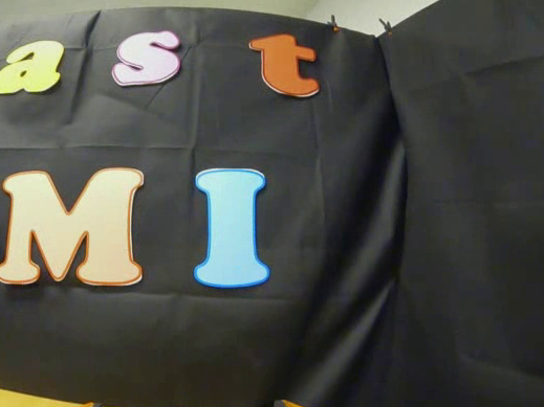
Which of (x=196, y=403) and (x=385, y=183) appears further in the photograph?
(x=385, y=183)

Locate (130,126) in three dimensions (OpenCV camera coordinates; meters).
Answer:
(-0.351, -0.243, 0.810)

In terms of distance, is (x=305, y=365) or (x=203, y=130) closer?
(x=305, y=365)

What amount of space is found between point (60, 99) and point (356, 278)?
3.131ft

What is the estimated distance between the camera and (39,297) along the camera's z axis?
62.6 centimetres

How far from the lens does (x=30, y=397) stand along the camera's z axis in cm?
53.0

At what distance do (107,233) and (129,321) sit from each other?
242 millimetres

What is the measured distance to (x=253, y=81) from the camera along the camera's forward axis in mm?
911

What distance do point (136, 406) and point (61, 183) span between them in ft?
2.159

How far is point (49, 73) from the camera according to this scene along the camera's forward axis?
30.98 inches

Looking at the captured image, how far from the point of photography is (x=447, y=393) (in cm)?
58.4

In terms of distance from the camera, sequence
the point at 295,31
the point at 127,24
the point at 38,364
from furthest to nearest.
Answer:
the point at 295,31
the point at 127,24
the point at 38,364

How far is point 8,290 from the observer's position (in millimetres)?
607

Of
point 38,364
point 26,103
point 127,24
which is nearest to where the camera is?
point 38,364

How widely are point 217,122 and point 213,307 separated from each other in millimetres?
524

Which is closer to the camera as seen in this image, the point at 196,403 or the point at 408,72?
the point at 196,403

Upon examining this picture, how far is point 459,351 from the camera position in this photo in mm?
598

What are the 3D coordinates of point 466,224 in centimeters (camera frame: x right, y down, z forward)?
(44.1, 2.6, 66.7)

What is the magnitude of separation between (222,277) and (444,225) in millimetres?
544

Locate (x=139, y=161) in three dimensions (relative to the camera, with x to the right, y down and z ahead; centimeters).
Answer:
(-31.7, -12.7, 78.9)

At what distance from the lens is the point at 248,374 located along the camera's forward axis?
2.294 ft

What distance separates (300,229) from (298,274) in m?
0.119

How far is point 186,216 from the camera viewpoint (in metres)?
0.770
